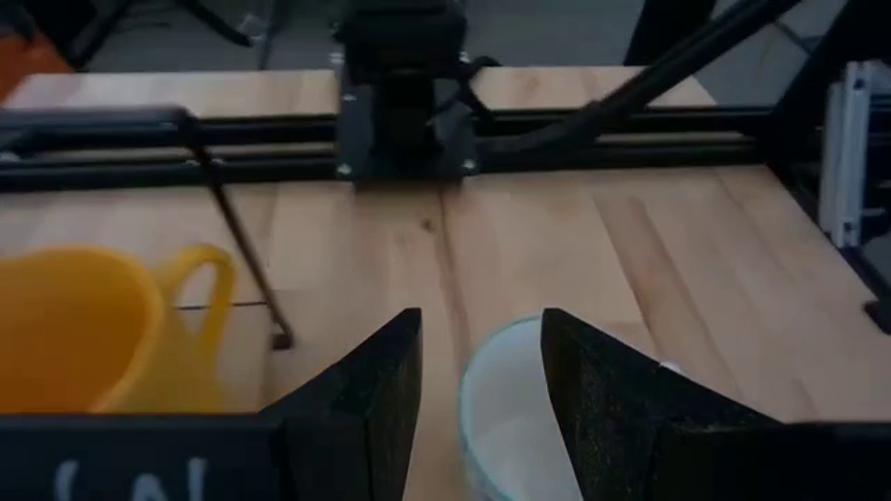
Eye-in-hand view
- Relative to the gripper, how far over to the left or right is the thin dark rod @ (x=235, y=230)? Tell me briefly.
- Maybe 11.7 centimeters to the left.
- How far must you still advance to be level with the thin dark rod @ (x=235, y=230)? Tell me briefly.
- 11.9 centimeters forward.
